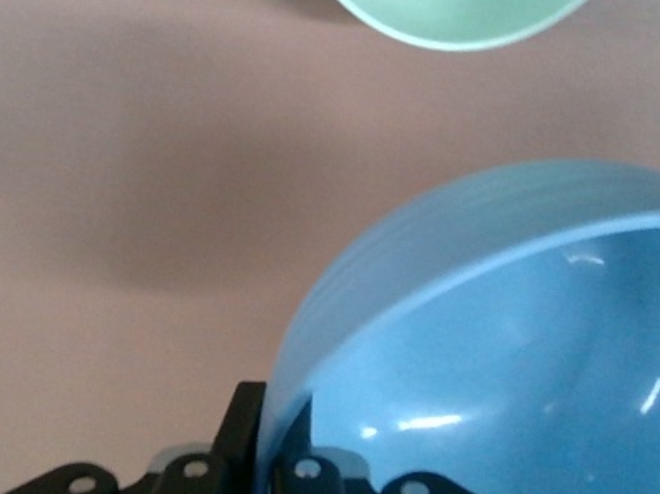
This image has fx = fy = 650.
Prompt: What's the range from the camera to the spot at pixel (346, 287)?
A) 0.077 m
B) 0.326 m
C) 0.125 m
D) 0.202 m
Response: C) 0.125 m

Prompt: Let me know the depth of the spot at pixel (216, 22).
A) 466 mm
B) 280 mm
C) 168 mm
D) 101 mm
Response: B) 280 mm

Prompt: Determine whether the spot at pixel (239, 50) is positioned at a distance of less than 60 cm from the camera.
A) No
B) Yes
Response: B) Yes

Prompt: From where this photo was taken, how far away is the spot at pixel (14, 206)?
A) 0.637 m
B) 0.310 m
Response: B) 0.310 m

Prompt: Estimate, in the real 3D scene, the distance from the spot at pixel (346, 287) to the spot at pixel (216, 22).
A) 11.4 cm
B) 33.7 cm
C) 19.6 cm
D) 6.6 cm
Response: C) 19.6 cm

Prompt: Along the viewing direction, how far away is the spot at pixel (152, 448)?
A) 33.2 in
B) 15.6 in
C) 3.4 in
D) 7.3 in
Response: B) 15.6 in

